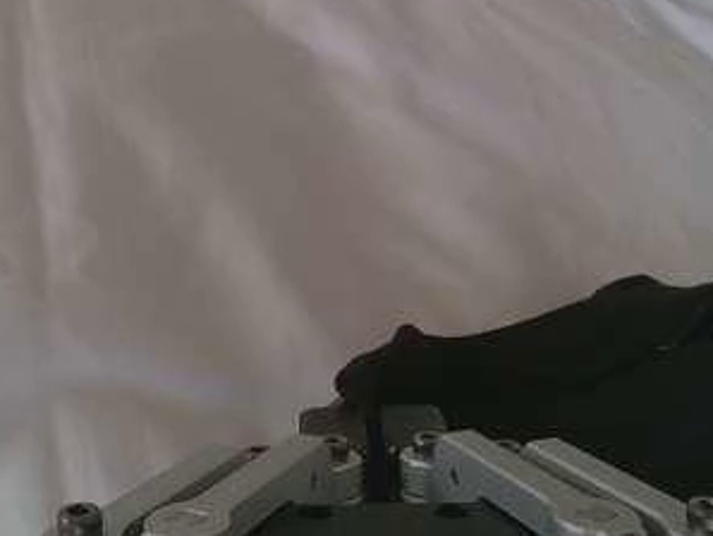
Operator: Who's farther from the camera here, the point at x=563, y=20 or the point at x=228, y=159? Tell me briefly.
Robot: The point at x=563, y=20 is further away.
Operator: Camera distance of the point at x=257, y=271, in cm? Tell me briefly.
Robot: Close to 24.2 centimetres.
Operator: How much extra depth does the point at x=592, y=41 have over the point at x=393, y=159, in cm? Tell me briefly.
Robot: Depth difference is 13.6 centimetres.
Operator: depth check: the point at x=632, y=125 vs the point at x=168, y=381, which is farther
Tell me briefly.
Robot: The point at x=632, y=125, by depth.
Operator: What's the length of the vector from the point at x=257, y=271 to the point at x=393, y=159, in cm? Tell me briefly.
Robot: 9.2 centimetres
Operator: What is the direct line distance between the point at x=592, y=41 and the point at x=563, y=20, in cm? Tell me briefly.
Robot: Close to 1.9 centimetres.
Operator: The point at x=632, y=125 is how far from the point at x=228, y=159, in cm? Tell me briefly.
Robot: I'd say 20.6 centimetres.
